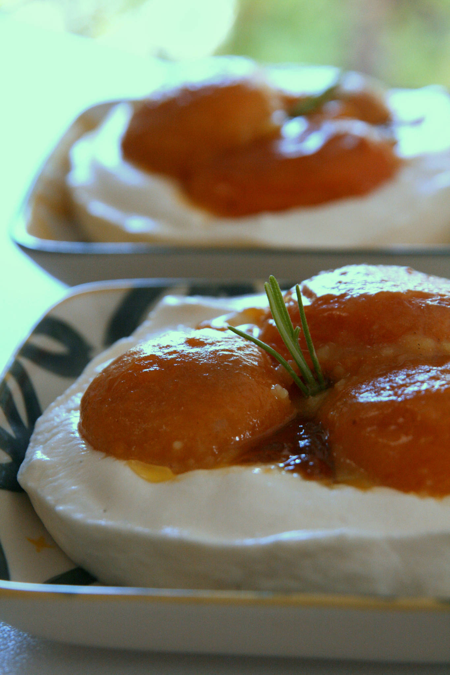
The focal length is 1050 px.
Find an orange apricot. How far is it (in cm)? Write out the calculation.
Position in the image: (184, 401)
Edges: (81, 416), (285, 389)
Apparent size = √((285 - 81)² + (416 - 389)²) = 206 px
True size ≈ 4.2 cm
Distance from the camera = focal length · true size / apparent size = 1050 · 4.2 / 206 = 21.4 cm
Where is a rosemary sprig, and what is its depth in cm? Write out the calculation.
Position in the image: (290, 341)
Edges: (266, 283), (314, 395)
Apparent size = √((314 - 266)² + (395 - 283)²) = 122 px
True size ≈ 2.6 cm
Distance from the camera = focal length · true size / apparent size = 1050 · 2.6 / 122 = 22.4 cm
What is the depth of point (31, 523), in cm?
22.1
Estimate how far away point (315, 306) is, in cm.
22.9
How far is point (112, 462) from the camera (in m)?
0.212
